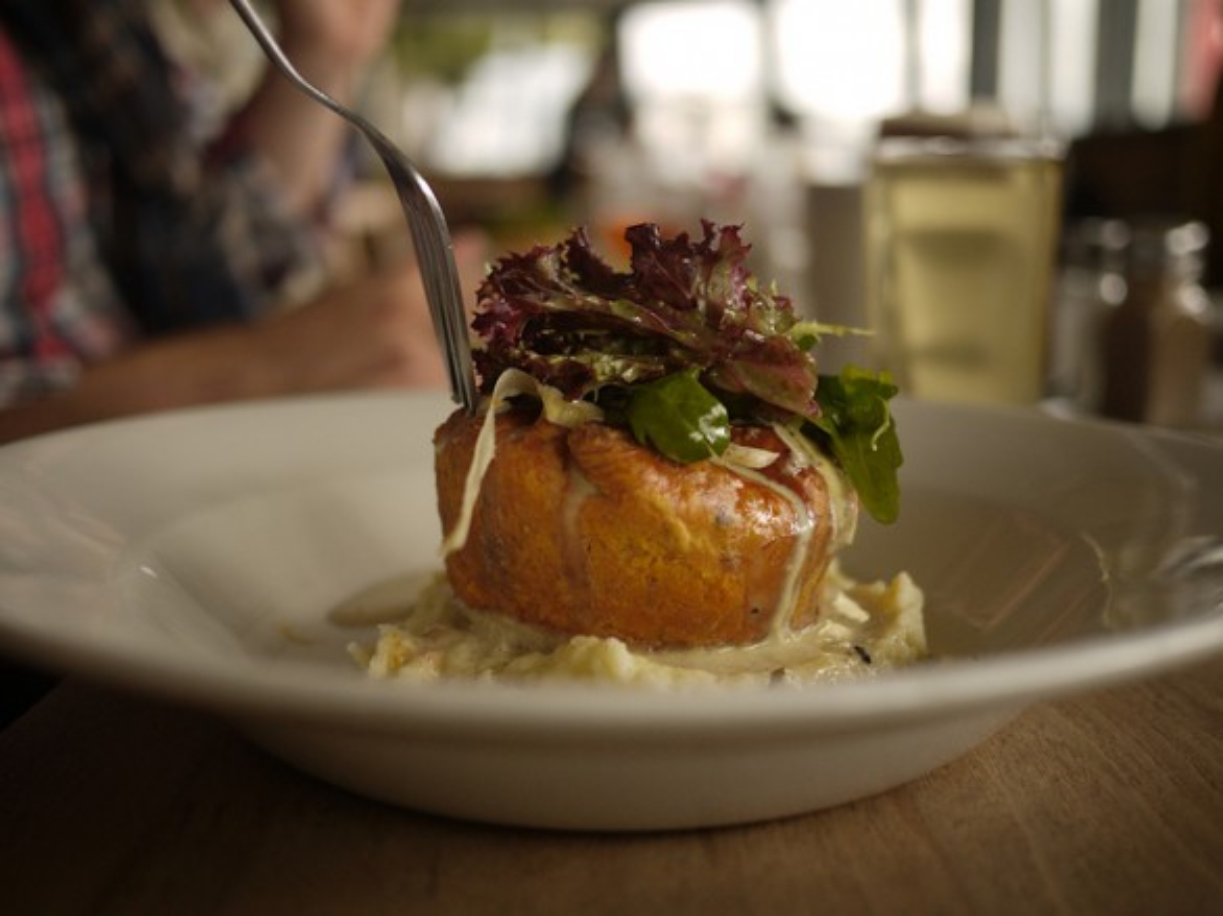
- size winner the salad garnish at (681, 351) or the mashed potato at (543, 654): mashed potato
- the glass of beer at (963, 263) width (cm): 7.4
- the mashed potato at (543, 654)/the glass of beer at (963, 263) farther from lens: glass of beer
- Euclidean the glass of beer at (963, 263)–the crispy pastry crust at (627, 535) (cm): 34.7
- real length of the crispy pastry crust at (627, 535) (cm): 9.5
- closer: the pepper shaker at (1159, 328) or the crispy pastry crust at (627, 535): crispy pastry crust
